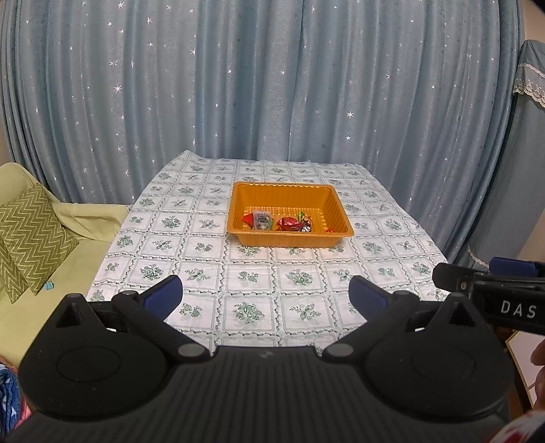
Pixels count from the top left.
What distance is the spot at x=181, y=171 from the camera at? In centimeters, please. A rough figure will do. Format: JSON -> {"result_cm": 87}
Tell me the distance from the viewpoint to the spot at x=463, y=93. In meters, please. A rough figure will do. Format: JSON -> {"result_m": 0.92}
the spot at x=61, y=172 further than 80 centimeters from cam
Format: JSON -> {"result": true}
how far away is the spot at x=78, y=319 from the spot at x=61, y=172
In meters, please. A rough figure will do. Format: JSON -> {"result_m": 1.40}
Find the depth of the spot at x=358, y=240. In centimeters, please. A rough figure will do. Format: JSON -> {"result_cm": 61}
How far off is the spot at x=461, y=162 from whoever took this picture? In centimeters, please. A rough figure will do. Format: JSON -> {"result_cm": 111}
